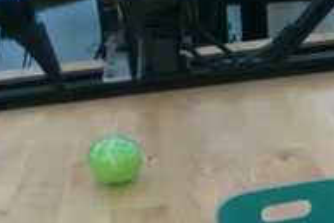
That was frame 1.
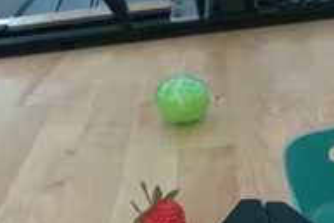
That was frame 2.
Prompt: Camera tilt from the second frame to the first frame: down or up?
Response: up

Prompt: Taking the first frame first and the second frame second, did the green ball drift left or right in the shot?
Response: right

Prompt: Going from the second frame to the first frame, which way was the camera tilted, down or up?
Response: up

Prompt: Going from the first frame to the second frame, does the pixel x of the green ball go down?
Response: no

